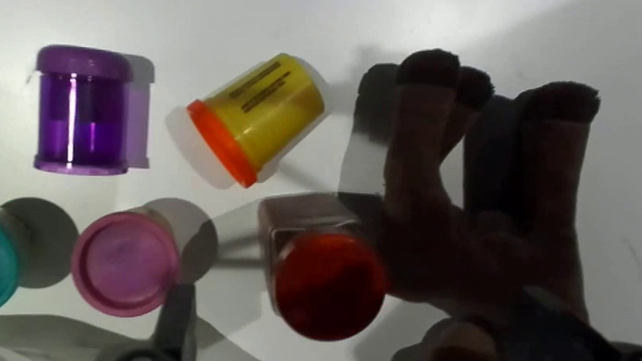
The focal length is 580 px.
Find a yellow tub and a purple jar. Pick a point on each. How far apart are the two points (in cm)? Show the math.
Yellow tub: at (273, 109), depth ~ 27.6 cm
Purple jar: at (83, 114), depth ~ 27.4 cm
Offset in the image plane ~ 8.9 cm
Depth offset = 27.6 - 27.4 = 0.2 cm
Total distance = sqrt(offset in the image plane**2 + depth offset**2) = sqrt(8.9**2 + 0.2**2) = 8.9 cm
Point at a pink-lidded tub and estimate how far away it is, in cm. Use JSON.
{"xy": [127, 263], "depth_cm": 27.9}
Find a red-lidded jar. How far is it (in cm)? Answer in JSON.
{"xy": [329, 285], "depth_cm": 22.5}
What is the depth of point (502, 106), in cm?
32.2
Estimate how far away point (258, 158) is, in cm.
28.0
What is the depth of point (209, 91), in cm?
31.4
